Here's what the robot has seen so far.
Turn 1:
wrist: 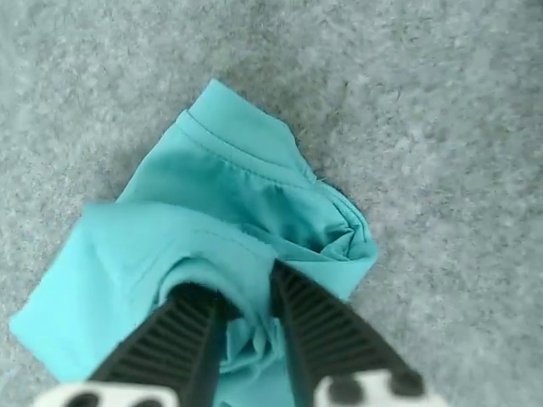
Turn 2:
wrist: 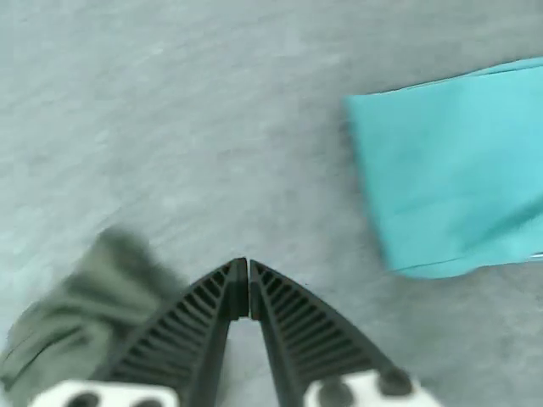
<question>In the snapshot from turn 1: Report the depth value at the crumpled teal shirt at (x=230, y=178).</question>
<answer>Estimated at 16.2 cm.</answer>
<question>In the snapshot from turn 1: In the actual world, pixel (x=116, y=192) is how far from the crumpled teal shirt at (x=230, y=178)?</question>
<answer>~7.7 cm</answer>
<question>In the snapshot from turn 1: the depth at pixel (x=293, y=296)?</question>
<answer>Looks like 10.9 cm.</answer>
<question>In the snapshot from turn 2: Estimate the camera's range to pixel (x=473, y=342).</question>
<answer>Roughly 28.5 cm.</answer>
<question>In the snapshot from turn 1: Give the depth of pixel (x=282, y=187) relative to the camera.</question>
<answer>Roughly 16.3 cm.</answer>
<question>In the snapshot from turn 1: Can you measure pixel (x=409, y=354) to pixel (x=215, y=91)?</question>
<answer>It comes to 15.7 cm.</answer>
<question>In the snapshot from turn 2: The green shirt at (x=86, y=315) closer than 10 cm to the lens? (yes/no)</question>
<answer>no</answer>
